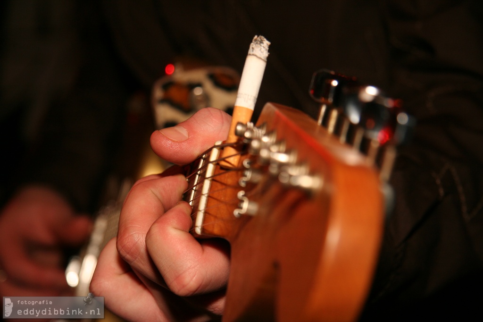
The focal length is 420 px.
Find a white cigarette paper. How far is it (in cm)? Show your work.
Position in the image: (253, 72)
Opposite edges: (244, 106), (262, 36)
Size in the image = √((262 − 244)² + (106 − 36)²) = 72 px
Actual size ≈ 2.9 cm
Distance from the camera = focal length × actual size / size in the image = 420 × 2.9 / 72 = 16.9 cm
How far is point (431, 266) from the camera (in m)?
0.208
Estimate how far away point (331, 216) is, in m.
0.107
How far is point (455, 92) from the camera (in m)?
0.236
